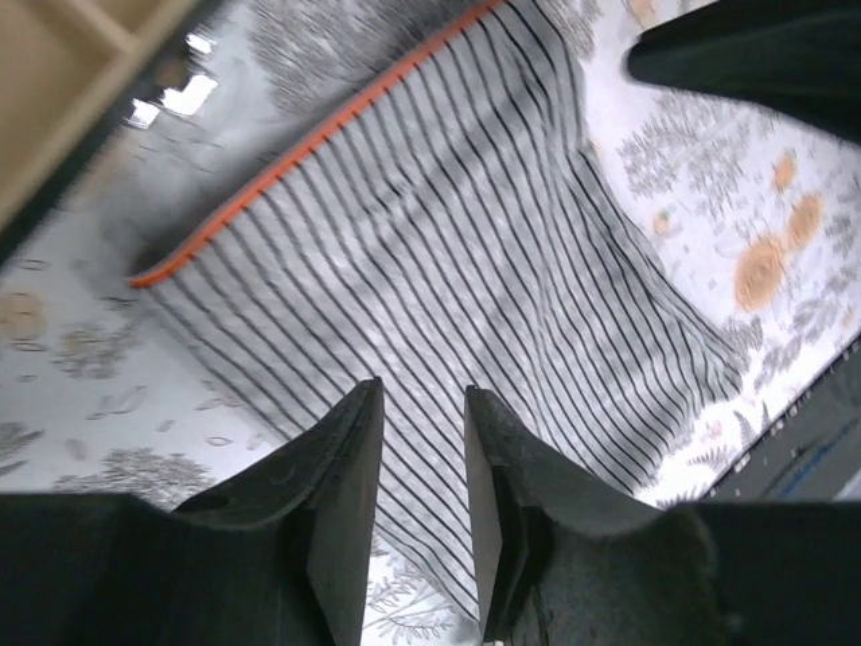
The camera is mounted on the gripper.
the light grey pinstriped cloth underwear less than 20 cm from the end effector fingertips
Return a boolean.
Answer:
True
